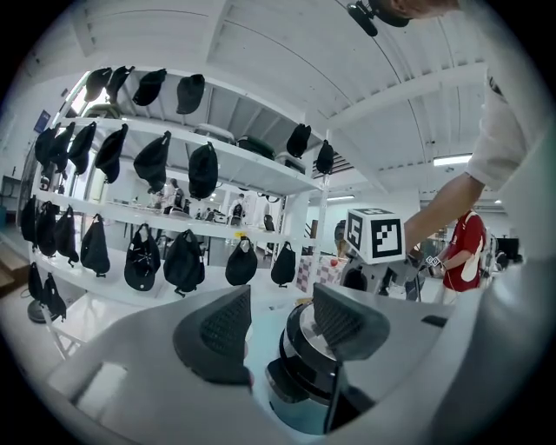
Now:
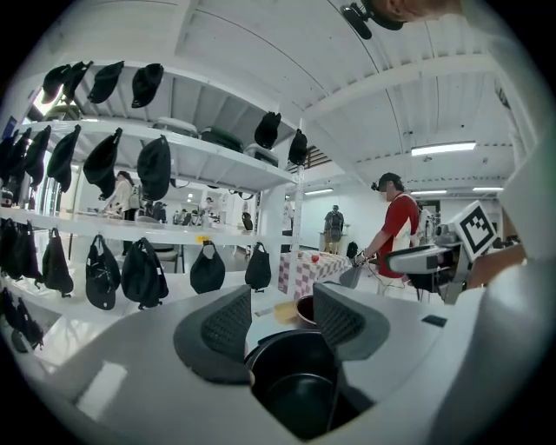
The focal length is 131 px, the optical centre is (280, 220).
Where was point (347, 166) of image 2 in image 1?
[369, 174]
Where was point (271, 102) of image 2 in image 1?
[298, 111]
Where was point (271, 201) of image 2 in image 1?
[296, 205]
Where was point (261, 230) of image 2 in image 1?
[285, 232]
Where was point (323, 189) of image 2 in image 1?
[344, 195]
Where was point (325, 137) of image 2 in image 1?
[349, 145]
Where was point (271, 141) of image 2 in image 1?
[301, 151]
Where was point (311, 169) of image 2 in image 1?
[333, 175]
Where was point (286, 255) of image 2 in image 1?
[306, 257]
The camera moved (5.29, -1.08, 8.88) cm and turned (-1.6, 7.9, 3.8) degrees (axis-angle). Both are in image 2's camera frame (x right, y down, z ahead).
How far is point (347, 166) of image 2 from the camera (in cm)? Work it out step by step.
Same point in image 1: (369, 174)
Lens distortion: too large to triangulate
Depth by eye ≈ 280.3 cm
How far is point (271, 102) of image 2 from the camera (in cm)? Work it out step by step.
Same point in image 1: (298, 111)
Lens distortion: too large to triangulate
Depth by eye ≈ 134.2 cm
